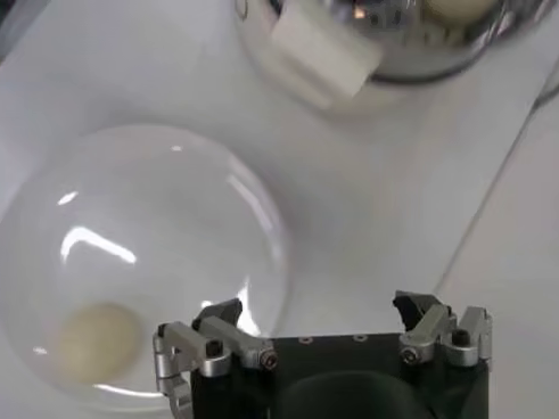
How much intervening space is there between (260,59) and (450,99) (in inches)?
11.13

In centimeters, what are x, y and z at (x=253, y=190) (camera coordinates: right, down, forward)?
(-3.1, -2.2, 45.6)

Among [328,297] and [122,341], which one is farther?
[328,297]

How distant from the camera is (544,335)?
0.565 metres

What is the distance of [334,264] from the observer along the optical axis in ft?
1.628

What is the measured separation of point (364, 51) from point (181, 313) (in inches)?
13.64

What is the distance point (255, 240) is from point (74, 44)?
0.982 ft

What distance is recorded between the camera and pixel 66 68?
429mm

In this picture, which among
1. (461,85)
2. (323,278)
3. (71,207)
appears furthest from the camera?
(461,85)

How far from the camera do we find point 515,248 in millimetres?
553

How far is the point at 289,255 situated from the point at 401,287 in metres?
0.172

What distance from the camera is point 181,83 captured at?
0.456 m

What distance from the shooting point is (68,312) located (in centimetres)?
42.5

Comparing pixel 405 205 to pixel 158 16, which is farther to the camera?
pixel 405 205

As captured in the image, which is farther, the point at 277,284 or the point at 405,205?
the point at 405,205

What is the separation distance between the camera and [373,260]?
1.669 ft

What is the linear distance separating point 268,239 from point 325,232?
0.080 m

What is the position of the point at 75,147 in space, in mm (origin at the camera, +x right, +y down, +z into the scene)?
(-220, -67, 417)

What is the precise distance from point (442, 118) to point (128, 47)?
424 mm

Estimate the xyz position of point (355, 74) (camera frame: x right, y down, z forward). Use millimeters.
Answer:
(61, -108, 300)

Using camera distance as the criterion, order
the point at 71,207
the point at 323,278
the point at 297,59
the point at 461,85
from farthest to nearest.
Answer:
1. the point at 461,85
2. the point at 323,278
3. the point at 71,207
4. the point at 297,59

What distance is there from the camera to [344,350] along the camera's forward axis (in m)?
0.152

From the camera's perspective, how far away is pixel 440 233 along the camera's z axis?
0.531 m
